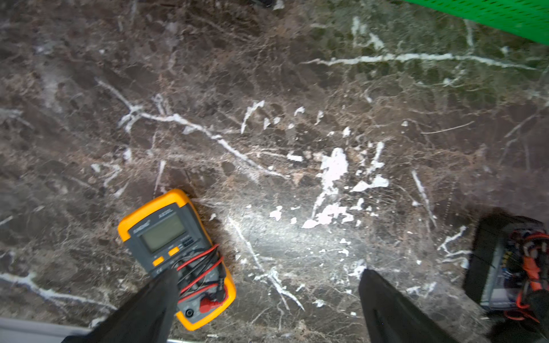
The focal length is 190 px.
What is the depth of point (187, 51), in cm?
20.3
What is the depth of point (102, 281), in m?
0.249
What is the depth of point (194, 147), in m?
0.223
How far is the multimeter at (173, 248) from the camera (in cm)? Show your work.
Actual size ≈ 14.2 cm
Endpoints: (145, 204), (217, 315)
Size in the image = √((217 - 145)² + (315 - 204)²) = 132 px
Distance from the camera = focal length · actual size / size in the image = 190 · 14.2 / 132 = 20.4 cm
